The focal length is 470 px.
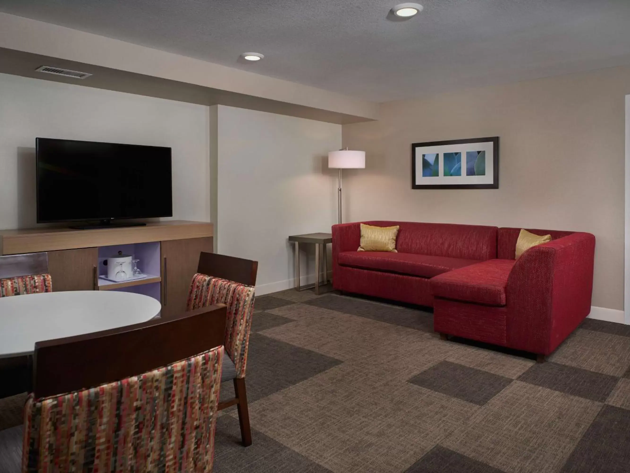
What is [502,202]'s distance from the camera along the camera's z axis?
471 cm

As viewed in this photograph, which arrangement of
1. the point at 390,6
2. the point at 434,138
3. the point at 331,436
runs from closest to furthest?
the point at 331,436 < the point at 390,6 < the point at 434,138

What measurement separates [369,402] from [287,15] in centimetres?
240

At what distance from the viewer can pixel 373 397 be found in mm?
2638

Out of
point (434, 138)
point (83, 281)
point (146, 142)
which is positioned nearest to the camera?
point (83, 281)

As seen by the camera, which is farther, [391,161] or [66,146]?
[391,161]

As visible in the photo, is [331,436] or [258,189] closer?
[331,436]

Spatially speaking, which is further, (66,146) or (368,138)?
(368,138)

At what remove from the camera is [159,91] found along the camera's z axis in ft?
13.6

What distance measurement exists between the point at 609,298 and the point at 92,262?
4.34m

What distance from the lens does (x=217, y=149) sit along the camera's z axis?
15.5 ft

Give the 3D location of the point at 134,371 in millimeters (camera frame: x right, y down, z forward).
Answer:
(-394, 296, 1031)

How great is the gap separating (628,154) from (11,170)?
499 centimetres

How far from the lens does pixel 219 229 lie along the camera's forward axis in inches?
188

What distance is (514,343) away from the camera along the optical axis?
3228 mm

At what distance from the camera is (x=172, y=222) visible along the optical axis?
4379 millimetres

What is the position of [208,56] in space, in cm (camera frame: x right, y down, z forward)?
(-87, -147, 382)

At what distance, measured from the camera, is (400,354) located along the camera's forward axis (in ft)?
10.9

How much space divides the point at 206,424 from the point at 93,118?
11.7 feet

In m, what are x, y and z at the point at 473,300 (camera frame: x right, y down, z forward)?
(1.16, 0.46, 3.37)

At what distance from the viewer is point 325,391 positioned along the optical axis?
2.73 metres

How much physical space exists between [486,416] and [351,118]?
401cm

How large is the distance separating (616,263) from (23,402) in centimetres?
459
